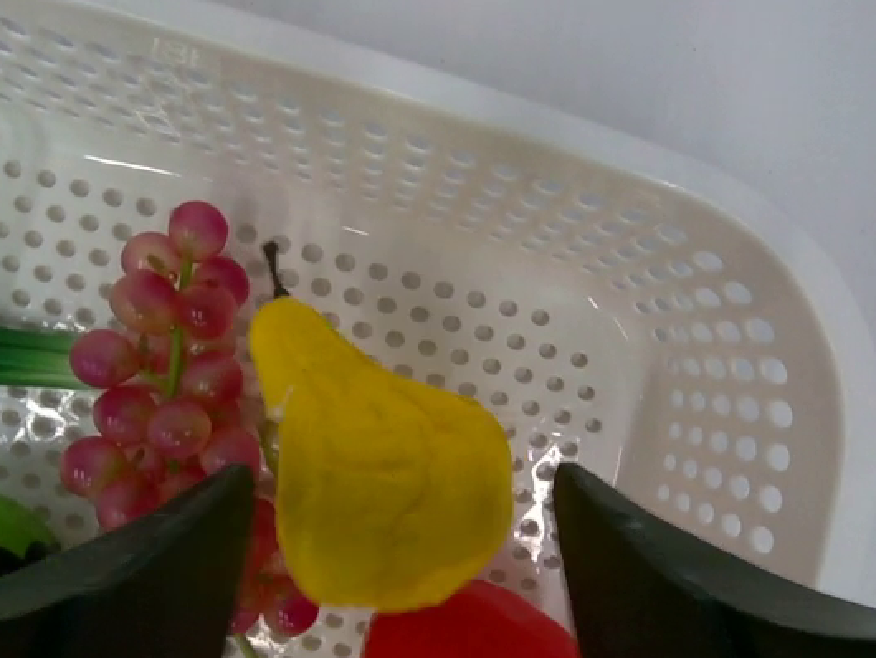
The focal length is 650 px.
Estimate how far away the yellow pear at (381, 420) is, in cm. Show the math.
Real size ≈ 4.6 cm
Edges: (278, 436), (479, 406)
Size in the image = √((479 - 278)² + (436 - 406)²) = 203 px
Distance from the camera = focal length × real size / size in the image = 650 × 4.6 / 203 = 14.7 cm
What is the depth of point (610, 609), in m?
0.107
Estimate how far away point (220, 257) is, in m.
0.207
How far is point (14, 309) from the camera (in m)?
0.227
